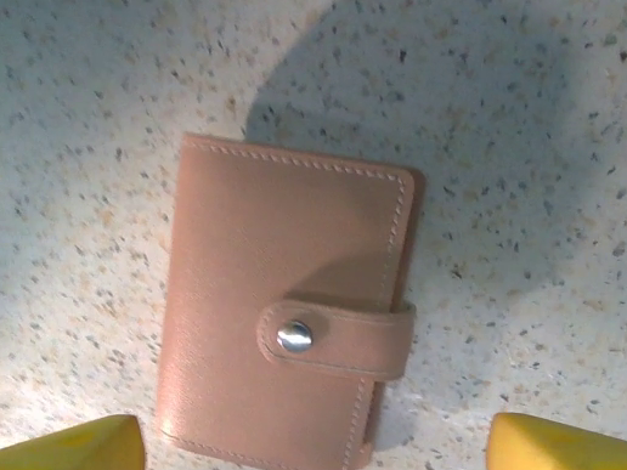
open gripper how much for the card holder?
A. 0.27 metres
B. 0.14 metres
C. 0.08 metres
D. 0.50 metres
C. 0.08 metres
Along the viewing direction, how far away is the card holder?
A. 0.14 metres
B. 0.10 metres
A. 0.14 metres
